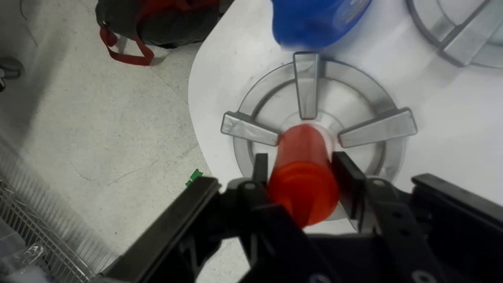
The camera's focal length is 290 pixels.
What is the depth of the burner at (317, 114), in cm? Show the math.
True span ≈ 13.2 cm
Edges: (227, 112), (413, 118)
Span in the image = √((413 - 227)² + (118 - 112)²) = 186 px
Distance from the camera = focal length × true span / span in the image = 290 × 13.2 / 186 = 20.6 cm
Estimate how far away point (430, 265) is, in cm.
7.0
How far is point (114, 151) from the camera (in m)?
0.926
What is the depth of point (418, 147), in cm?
20.7
